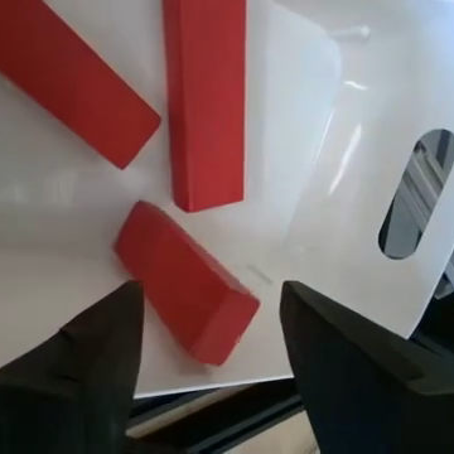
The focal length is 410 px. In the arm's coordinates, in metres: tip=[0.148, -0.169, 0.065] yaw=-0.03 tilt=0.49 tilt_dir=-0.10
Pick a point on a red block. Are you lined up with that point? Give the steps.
Red block: pixel (15, 32)
Going straight down, the gripper lands at: (112, 208)
Error right in the picture: about -0.033 m
Error up in the picture: about 0.069 m
Picture right, in the arm's axes = (cos(yaw), sin(yaw)) = (cos(-0.03), sin(-0.03)) = (1.000, -0.030)
Picture up, in the arm's axes = (-sin(yaw), cos(yaw)) = (0.030, 1.000)
Move = error right * picture right + error up * picture up = -0.033 * (1.000, -0.030) + 0.069 * (0.030, 1.000) = (-0.031, 0.070) m
New position = tip + move = (0.148, -0.169) + (-0.031, 0.070) = (0.117, -0.099) m
Length of the move = sqrt((-0.031)^2 + 0.070^2) = 0.077 m
Lined up (within 0.02 m)? 0.077 >= 0.02, so no
